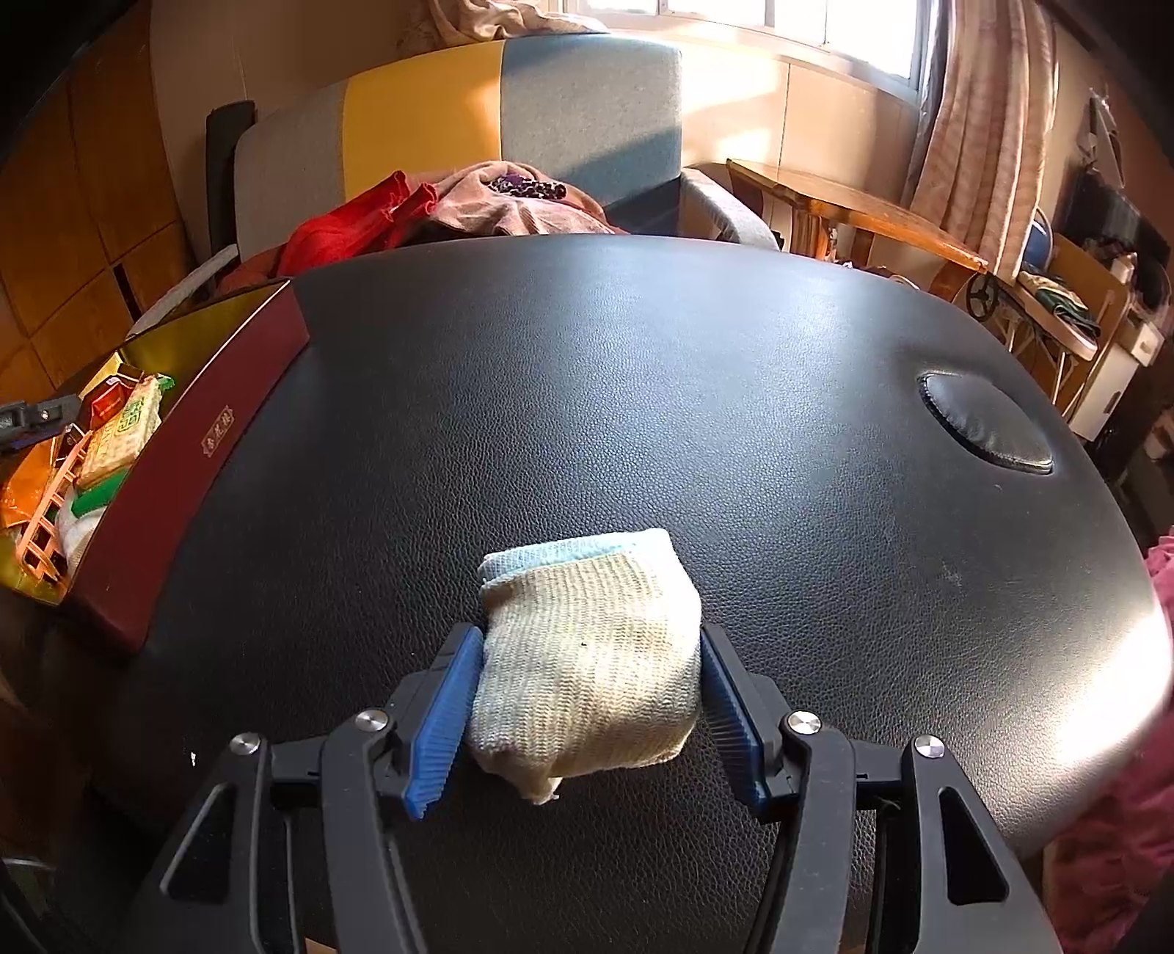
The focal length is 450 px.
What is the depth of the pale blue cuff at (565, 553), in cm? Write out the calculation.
Real size ≈ 6.0 cm
Edge pixels: (478, 569), (668, 535)
Size in the image = √((668 - 478)² + (569 - 535)²) = 193 px
Depth = focal length · real size / size in the image = 450 · 6.0 / 193 = 14.0 cm
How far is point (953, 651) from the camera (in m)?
0.14
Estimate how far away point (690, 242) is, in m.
0.41
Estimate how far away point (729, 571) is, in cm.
16.7
